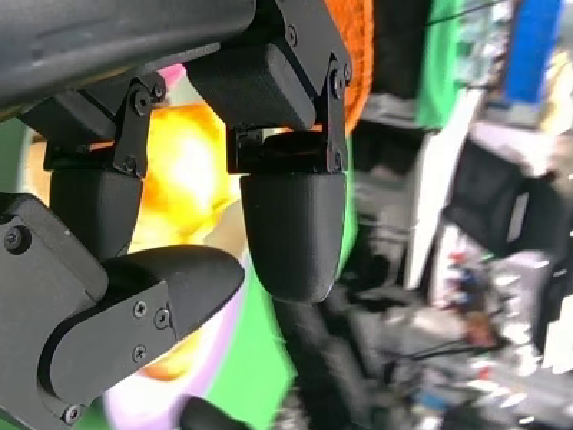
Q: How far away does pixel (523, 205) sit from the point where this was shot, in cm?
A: about 211.7 centimeters
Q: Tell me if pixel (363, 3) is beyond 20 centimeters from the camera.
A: yep
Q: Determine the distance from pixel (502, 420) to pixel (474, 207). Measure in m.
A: about 1.866 meters
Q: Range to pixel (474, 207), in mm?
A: about 2131 millimeters
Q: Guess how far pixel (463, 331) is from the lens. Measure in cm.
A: about 286.9 centimeters
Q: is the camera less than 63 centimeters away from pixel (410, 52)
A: nope
